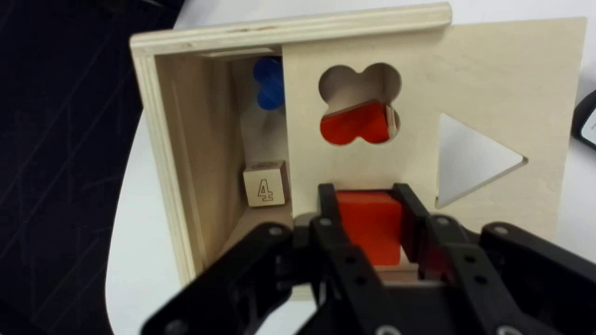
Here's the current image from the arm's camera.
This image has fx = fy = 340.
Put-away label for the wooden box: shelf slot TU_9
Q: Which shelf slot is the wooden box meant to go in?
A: Shelf slot TU_9
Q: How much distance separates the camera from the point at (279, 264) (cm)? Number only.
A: 11.5
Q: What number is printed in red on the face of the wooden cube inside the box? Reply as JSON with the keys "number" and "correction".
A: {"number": 4, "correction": "The number is printed in black, not red."}
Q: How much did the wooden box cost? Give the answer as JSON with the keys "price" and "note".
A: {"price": null, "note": "The photo doesn't show what the box cost, so I can't tell."}
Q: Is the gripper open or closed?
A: The gripper is closed around an object.
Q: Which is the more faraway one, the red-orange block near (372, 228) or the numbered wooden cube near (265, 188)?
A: numbered wooden cube
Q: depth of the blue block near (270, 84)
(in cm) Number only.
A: 23.9
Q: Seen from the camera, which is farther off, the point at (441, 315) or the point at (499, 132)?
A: point at (499, 132)
